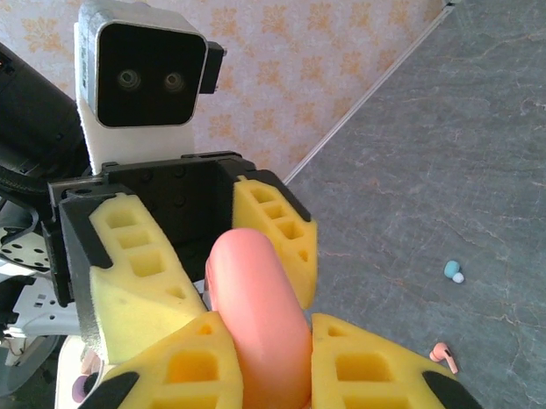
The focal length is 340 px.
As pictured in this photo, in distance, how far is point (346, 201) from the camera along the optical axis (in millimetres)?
588

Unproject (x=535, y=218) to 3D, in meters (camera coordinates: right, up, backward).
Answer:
(0.300, -0.017, -0.385)

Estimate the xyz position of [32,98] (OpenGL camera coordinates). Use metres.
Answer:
(-0.134, 0.059, -0.191)

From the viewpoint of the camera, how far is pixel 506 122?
0.465 meters

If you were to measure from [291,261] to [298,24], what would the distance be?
639 millimetres

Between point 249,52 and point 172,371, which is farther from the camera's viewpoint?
point 249,52

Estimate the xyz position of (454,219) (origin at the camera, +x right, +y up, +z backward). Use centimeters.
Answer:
(23.9, -2.0, -44.7)

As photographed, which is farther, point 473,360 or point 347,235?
point 347,235

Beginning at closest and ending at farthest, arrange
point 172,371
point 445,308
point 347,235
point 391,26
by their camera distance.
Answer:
point 172,371, point 445,308, point 347,235, point 391,26

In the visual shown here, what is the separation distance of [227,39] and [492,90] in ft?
1.466

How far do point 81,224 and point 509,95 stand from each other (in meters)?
0.573

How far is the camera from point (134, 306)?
3.86 inches

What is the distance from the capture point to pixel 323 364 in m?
0.067

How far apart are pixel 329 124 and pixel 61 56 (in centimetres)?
52.9

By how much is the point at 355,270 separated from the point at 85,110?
0.441m

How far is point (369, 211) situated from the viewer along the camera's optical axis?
1.792 ft

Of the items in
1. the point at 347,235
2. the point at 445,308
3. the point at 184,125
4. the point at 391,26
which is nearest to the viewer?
the point at 184,125

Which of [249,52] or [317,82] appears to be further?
[317,82]

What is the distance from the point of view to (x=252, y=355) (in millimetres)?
75

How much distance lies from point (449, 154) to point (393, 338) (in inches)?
10.90

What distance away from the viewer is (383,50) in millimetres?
745

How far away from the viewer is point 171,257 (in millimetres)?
111

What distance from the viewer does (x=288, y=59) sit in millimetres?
679
